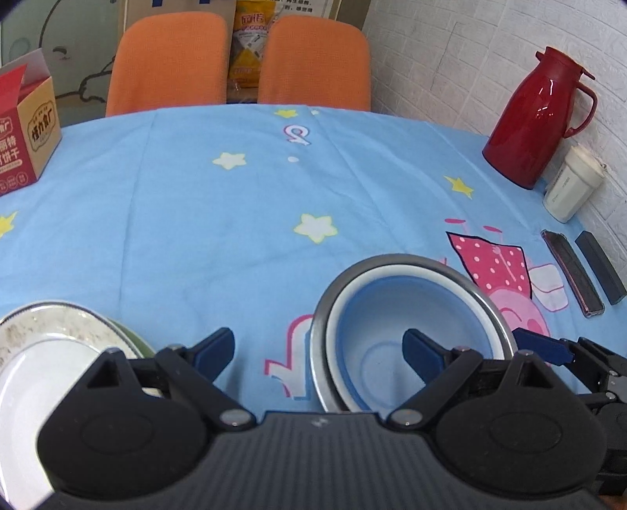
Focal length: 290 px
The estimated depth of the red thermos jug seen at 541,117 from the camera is 0.369 m.
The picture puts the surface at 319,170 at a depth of 0.317 m.
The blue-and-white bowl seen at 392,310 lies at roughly 0.163 m from the camera.
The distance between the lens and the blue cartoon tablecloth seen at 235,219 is 0.241 m.
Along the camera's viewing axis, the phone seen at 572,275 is 0.302 m out.
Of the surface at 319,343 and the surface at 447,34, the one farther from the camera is the surface at 447,34.
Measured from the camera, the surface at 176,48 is 0.553 m away.
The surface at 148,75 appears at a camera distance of 0.569 m.
